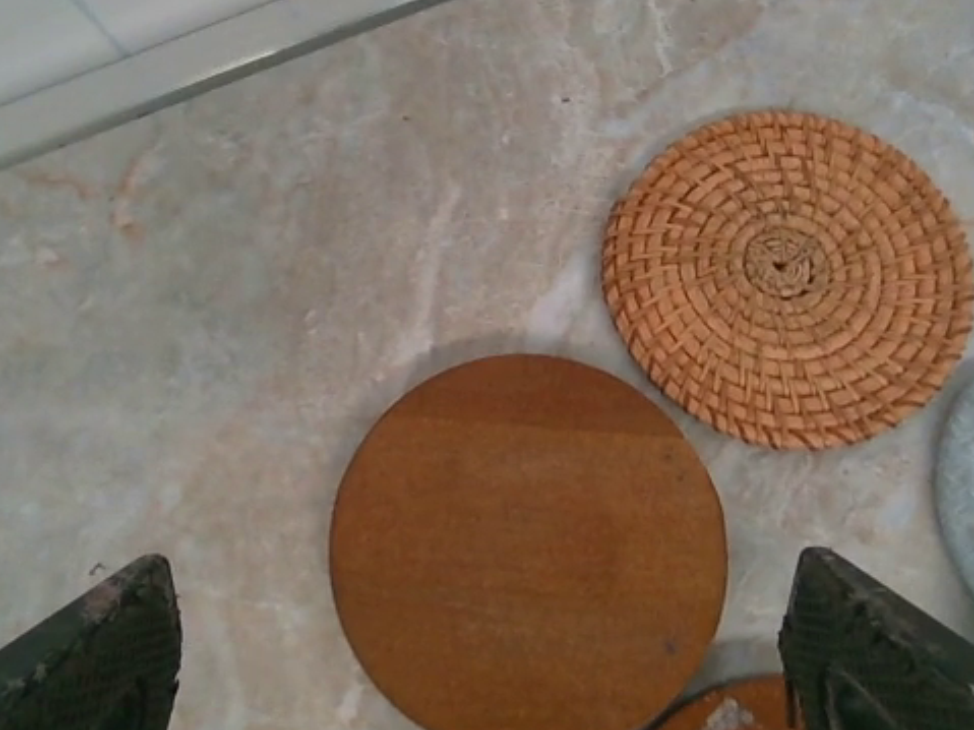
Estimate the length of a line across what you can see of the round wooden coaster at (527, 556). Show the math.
True size ≈ 11.0 cm
Edges: (328, 557), (726, 557)
Size in the image = 726 − 328 = 398 px
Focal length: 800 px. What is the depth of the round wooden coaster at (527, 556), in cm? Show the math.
Depth = focal length × true size ÷ size in the image = 800 × 11.0 ÷ 398 = 22.1 cm
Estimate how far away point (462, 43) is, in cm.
28.3
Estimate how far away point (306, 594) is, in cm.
23.5
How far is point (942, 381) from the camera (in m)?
0.224
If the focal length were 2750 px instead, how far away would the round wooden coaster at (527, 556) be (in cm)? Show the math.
Depth = focal length × true size ÷ size in the image = 2750 × 11.0 ÷ 398 = 76.0 cm
